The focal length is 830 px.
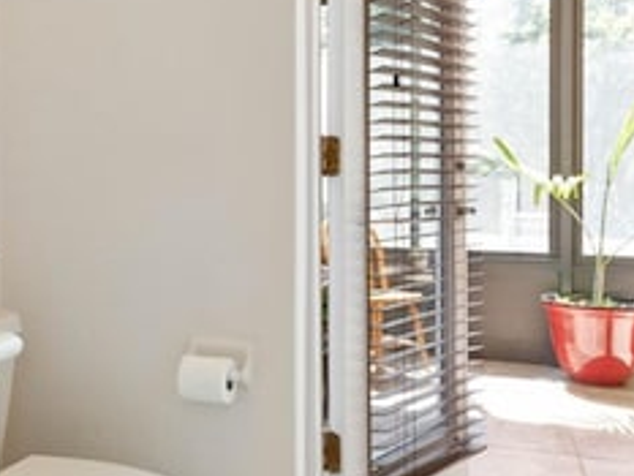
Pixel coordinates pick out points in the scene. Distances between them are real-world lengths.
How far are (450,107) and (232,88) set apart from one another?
0.97 metres

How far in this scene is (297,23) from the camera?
185 centimetres

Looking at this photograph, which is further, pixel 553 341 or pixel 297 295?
pixel 553 341

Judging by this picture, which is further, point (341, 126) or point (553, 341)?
point (553, 341)

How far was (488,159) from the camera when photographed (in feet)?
15.9

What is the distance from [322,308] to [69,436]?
2.33 ft

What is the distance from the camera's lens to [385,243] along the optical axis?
2330 millimetres

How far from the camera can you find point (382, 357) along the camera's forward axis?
2.30 metres

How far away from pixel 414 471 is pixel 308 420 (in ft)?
1.79

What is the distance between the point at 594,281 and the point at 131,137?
333cm

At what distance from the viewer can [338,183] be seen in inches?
81.6

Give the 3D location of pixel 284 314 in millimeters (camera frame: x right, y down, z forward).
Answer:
(-86, 169, 1901)

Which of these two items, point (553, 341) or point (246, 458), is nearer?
point (246, 458)

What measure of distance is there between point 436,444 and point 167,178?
3.84 ft

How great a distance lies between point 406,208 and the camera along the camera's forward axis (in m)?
2.40

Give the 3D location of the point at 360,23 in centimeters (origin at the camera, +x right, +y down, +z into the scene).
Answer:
(10, -54, 212)

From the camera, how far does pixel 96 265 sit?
6.53 feet

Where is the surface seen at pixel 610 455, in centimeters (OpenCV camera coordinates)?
(103, 79, 342)

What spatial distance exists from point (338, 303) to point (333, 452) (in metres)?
0.36

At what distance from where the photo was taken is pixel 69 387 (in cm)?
202

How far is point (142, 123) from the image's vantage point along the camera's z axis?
1940mm
